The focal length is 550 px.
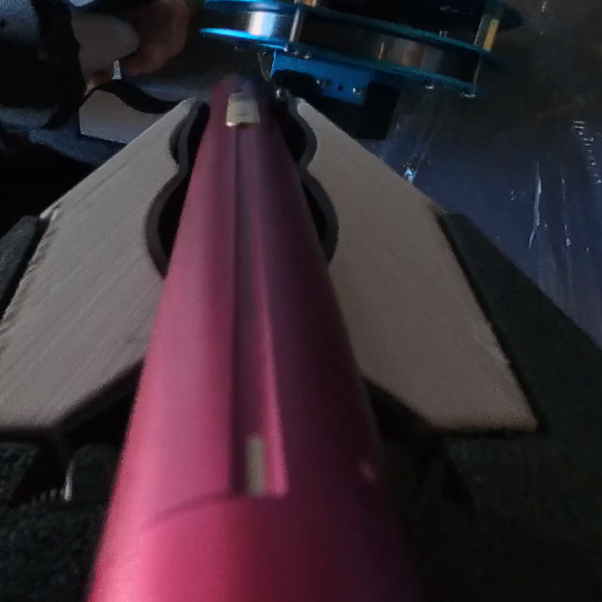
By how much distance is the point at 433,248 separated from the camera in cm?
9.0

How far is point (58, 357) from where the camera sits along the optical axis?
0.072 m

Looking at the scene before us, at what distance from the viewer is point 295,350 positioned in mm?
54

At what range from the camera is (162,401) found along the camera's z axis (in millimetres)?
52

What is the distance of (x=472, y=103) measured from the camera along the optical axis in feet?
0.813

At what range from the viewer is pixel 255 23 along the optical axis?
0.171 metres
